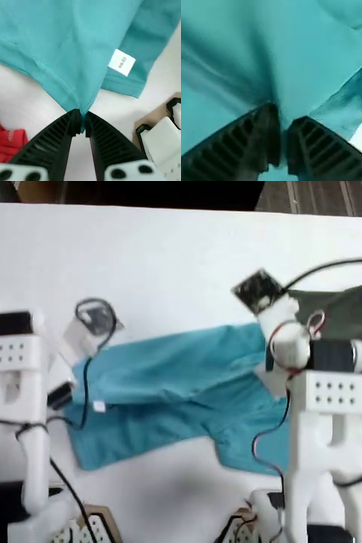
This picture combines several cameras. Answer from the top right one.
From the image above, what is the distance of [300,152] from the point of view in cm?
11.6

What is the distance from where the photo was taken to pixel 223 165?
0.346 ft

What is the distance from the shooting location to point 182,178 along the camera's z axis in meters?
0.101

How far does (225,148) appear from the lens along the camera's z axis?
11.2cm
